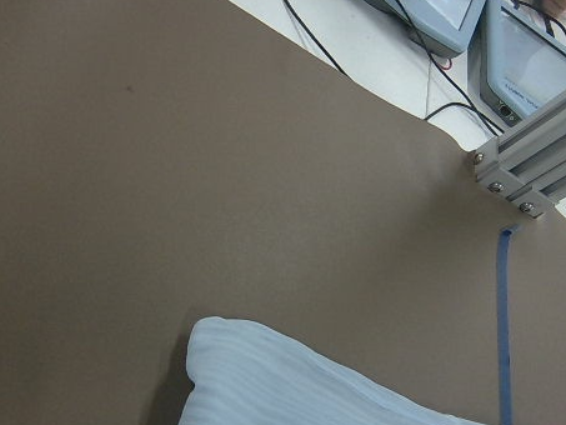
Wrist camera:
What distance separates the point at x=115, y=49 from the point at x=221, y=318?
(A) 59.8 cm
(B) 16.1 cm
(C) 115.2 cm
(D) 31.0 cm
B
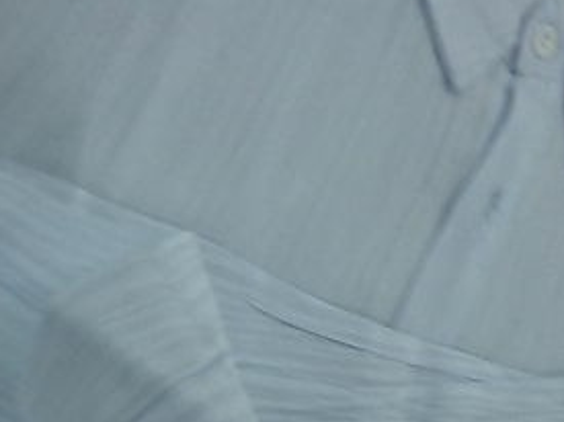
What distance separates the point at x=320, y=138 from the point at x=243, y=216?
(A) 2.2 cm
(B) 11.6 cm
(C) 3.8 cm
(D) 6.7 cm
C
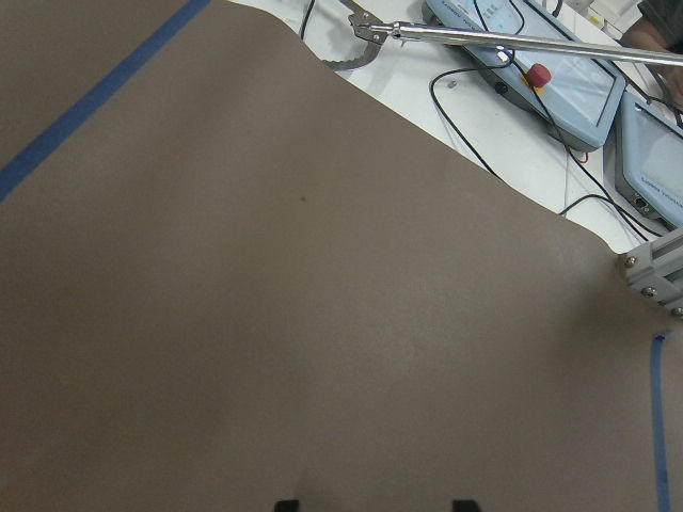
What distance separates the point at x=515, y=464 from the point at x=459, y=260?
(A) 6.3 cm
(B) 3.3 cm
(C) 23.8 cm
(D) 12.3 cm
D
